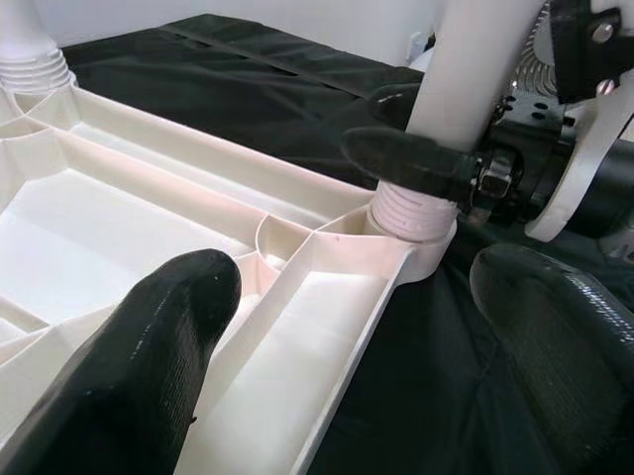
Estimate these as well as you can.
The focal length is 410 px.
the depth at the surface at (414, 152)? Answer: I'd estimate 17.9 cm.
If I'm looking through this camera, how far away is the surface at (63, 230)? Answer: Somewhere near 25.1 cm.
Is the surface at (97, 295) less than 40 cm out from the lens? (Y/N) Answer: Y
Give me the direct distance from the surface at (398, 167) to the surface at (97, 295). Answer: 17.3 cm or so.
